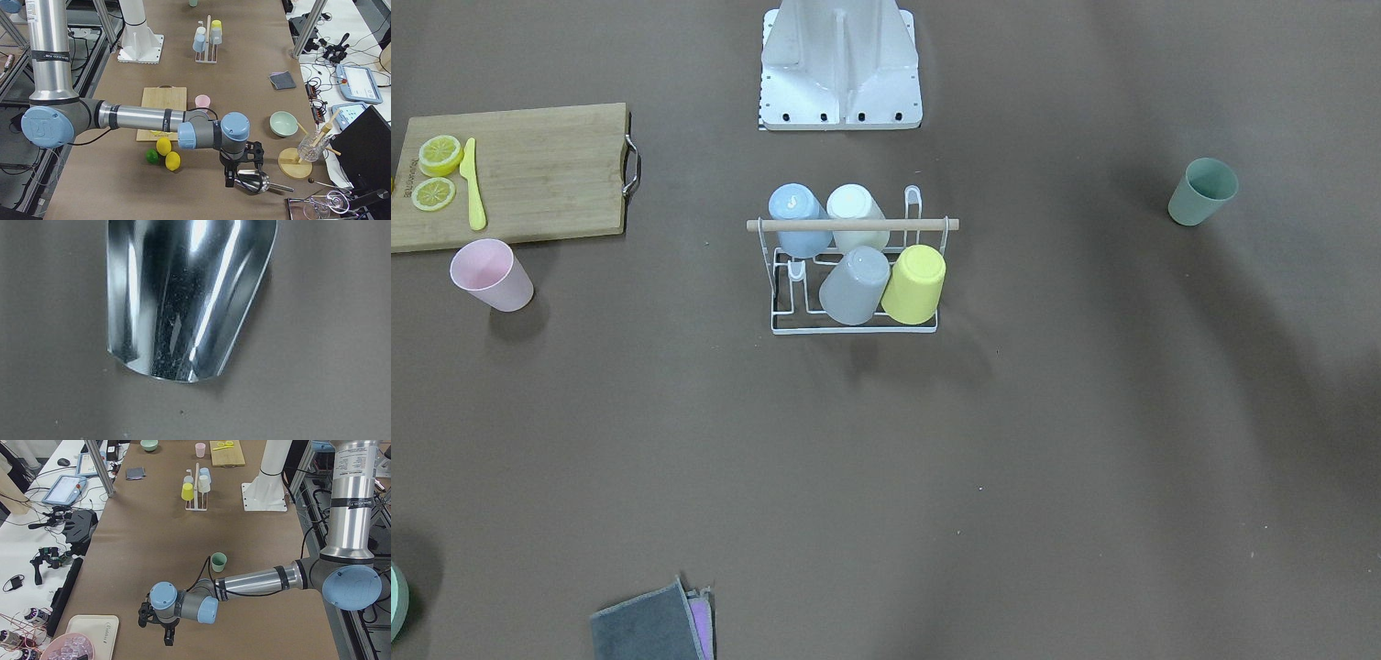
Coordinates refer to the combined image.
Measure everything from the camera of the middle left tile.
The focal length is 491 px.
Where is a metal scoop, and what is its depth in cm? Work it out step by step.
Location: (191, 257)
Edge pixels: (108, 222), (276, 222)
Span in the image = 276 - 108 = 168 px
Real span ≈ 9.6 cm
Distance = focal length × real span / span in the image = 491 × 9.6 / 168 = 28.1 cm
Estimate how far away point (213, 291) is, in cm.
29.1
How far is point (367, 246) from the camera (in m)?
0.325
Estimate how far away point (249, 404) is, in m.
0.316
